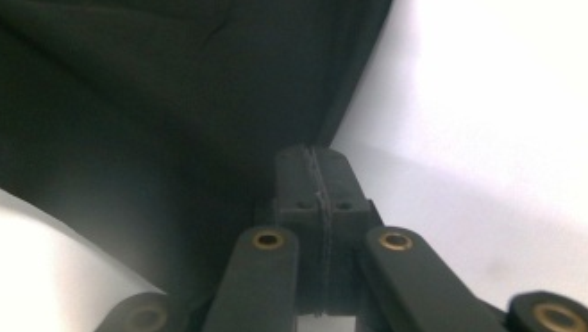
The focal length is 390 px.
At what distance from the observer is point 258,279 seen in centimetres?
6.1

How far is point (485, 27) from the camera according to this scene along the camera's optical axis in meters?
0.171

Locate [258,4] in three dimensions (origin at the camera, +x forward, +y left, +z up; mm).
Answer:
(173, 16, 74)

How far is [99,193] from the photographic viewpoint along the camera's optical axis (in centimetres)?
14.8

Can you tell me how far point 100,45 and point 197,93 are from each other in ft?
0.169

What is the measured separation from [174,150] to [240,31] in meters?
0.061

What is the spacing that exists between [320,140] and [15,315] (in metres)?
0.140

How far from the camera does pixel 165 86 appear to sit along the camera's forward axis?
0.164 metres

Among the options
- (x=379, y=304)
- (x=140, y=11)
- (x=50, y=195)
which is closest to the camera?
(x=379, y=304)

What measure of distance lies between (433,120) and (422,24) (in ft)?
0.155

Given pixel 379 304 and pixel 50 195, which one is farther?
pixel 50 195

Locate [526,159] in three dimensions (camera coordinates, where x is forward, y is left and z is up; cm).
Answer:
(15.1, -8.8, 0.3)

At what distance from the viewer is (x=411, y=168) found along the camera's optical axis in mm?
154

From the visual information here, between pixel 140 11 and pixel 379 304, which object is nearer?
pixel 379 304

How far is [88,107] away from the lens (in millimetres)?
166

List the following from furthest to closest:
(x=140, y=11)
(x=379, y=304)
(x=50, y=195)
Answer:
1. (x=140, y=11)
2. (x=50, y=195)
3. (x=379, y=304)

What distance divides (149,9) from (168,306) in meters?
0.161

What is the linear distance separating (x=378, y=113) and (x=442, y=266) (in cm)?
10.5

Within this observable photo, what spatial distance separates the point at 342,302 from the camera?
0.084 metres

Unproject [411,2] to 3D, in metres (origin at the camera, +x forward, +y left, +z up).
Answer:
(0.178, -0.054, 0.075)

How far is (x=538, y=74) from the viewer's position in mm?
162

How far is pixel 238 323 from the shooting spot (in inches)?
2.06

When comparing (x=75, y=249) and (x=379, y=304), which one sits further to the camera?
(x=75, y=249)
